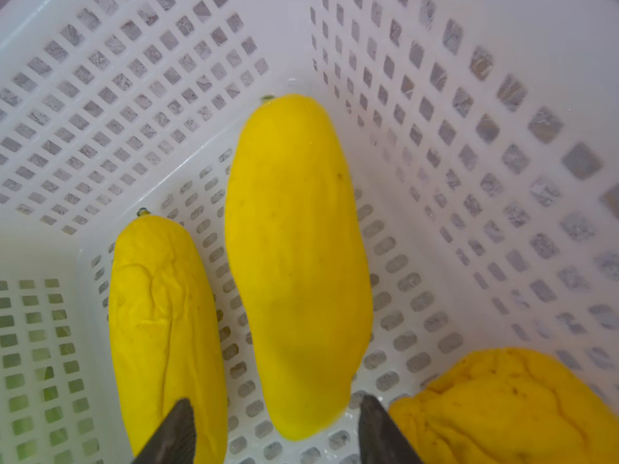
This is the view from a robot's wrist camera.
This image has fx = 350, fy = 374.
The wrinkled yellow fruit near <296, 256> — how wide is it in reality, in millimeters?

I'd put it at 50 mm.

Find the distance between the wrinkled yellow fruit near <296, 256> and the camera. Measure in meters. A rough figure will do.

That's 0.12 m.

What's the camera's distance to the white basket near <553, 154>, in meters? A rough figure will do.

That's 0.08 m.

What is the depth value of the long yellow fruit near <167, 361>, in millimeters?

Around 147 mm.

